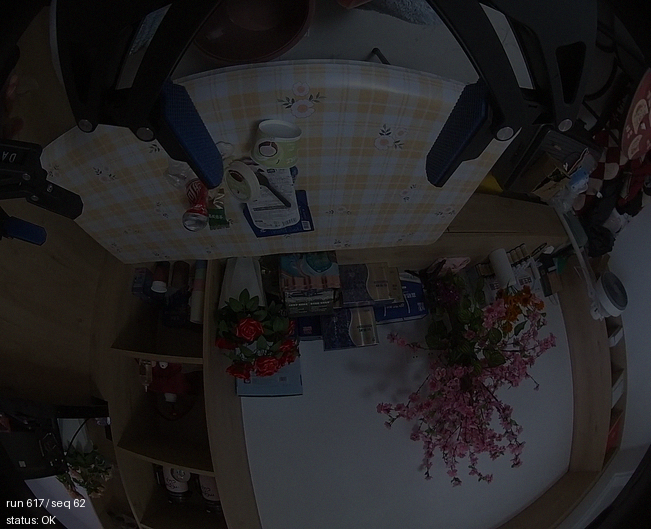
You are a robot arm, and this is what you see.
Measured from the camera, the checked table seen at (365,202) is 61.9cm away.
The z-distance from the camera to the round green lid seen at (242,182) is 44.1cm.
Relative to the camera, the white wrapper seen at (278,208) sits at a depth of 51.9cm.
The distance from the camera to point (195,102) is 31.3cm.
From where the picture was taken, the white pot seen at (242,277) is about 81.1cm away.
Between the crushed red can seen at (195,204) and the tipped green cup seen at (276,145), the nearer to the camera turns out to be the tipped green cup.
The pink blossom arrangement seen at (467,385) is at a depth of 80.4cm.
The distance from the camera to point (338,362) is 104.5cm.
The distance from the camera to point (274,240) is 74.7cm.
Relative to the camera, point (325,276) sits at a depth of 82.6cm.
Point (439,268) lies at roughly 110.2cm from the camera.
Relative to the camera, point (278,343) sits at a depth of 71.9cm.
